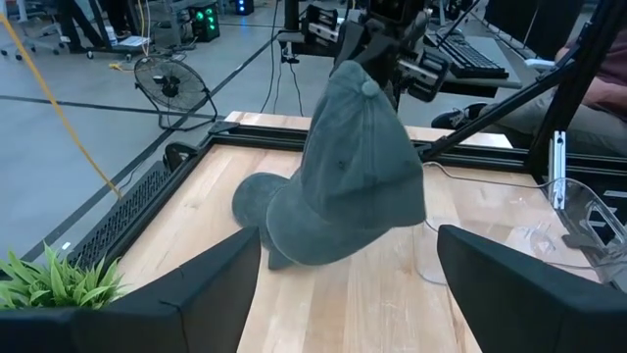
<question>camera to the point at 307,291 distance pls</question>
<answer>44.5 cm.</answer>
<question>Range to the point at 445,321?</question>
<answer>41.2 cm.</answer>
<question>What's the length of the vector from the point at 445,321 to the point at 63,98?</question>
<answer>381.6 cm.</answer>
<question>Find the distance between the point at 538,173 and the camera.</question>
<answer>67.4 cm.</answer>
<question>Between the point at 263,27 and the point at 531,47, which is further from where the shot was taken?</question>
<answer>The point at 263,27.</answer>
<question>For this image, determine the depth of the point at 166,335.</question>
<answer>5.4 cm.</answer>
